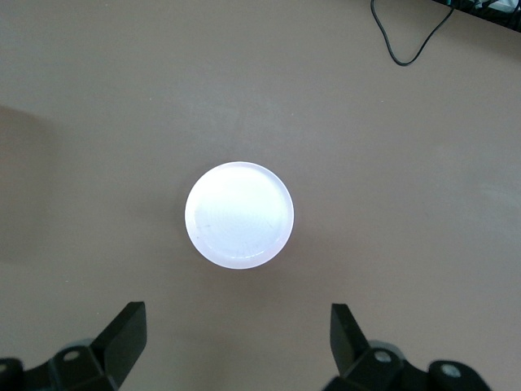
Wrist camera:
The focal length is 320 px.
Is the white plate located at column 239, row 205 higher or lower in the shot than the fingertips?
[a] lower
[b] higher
[b] higher
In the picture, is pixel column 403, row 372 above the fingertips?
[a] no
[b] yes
[a] no
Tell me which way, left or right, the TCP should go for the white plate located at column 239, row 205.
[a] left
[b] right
[a] left
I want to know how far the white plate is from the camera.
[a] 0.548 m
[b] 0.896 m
[a] 0.548 m
